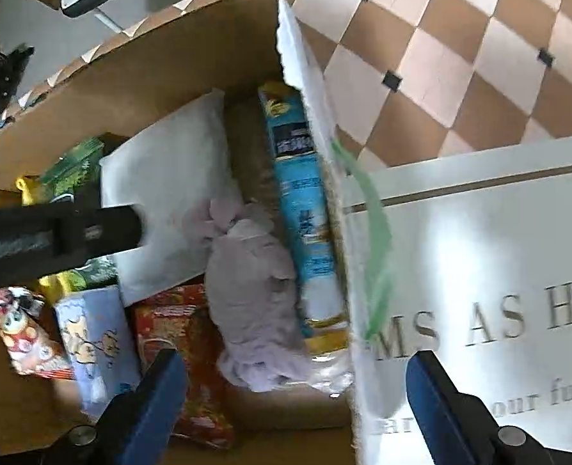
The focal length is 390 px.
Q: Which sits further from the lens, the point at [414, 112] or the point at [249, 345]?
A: point at [414, 112]
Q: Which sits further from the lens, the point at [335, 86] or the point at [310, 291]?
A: point at [335, 86]
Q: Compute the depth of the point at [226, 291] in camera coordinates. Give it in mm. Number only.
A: 204
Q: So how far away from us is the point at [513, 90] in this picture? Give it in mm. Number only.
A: 227
